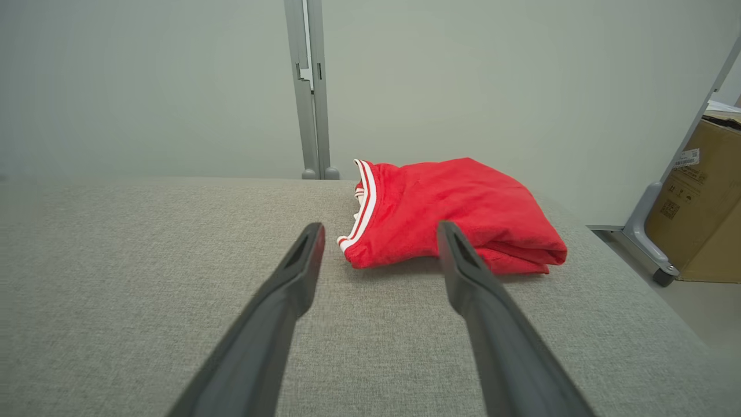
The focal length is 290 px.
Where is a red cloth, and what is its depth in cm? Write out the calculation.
Pixel: (418, 194)
Edge pixels: (359, 210), (545, 218)
Size in pixels = √((545 - 359)² + (218 - 210)²) = 186 px
Actual size ≈ 17.6 cm
Distance = focal length × actual size / size in pixels = 290 × 17.6 / 186 = 27.4 cm
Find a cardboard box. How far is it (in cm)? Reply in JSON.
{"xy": [693, 223], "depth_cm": 74.1}
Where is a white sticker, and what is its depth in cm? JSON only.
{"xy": [688, 160], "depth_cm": 74.3}
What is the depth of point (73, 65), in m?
0.628
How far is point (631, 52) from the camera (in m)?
0.607
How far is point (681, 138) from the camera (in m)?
0.699
